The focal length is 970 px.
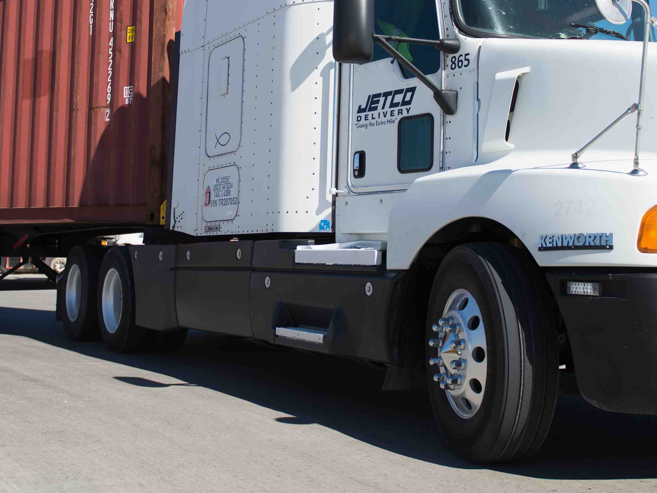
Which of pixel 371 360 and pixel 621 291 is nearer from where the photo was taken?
pixel 621 291

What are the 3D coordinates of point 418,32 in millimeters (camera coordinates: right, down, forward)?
(535, -1270, 5709)

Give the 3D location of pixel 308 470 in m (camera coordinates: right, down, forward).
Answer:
(-0.10, 1.05, 4.73)

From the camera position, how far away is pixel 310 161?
21.2 feet

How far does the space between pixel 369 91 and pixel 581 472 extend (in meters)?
2.60

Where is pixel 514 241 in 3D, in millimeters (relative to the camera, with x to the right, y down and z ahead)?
(956, -30, 5034)

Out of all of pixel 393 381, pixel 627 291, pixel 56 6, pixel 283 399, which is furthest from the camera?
pixel 56 6

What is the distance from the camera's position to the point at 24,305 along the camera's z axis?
56.5 ft

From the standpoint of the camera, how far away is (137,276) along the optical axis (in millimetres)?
8845

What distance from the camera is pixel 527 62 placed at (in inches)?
198

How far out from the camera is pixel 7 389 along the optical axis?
700cm

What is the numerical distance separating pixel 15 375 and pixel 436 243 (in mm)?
4017

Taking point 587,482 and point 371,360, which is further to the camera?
point 371,360

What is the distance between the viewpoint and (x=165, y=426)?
5710mm

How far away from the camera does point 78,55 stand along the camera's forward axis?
9.63 meters

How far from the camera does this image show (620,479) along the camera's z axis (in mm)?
4717

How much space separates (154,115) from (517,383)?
5.20 m

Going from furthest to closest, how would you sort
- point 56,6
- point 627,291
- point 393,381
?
point 56,6 > point 393,381 > point 627,291

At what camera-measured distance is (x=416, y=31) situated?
573 centimetres

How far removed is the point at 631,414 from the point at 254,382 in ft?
9.32

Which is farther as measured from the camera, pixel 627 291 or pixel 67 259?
pixel 67 259

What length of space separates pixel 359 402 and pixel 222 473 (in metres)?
2.31

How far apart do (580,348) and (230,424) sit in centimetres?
232
